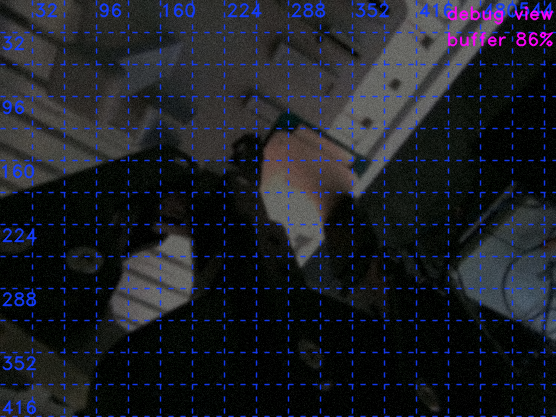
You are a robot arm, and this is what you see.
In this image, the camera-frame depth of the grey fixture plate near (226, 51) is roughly 279 mm.
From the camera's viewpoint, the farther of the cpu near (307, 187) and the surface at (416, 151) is the surface at (416, 151).
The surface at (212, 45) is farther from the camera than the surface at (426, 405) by 212 mm.
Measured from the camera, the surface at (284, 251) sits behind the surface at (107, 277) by 22 mm.
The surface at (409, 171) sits 1250 mm from the camera.
